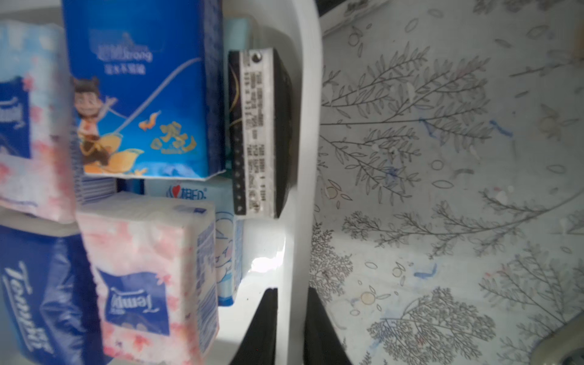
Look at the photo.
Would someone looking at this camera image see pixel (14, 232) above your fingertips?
Yes.
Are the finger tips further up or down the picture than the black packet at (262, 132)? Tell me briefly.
In the picture, the finger tips appear further down.
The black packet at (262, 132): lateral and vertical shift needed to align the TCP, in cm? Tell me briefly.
Move the gripper 1.1 centimetres to the left and 6.8 centimetres up.
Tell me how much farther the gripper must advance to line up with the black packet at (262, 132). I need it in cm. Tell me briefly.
That'd be 1.8 centimetres.
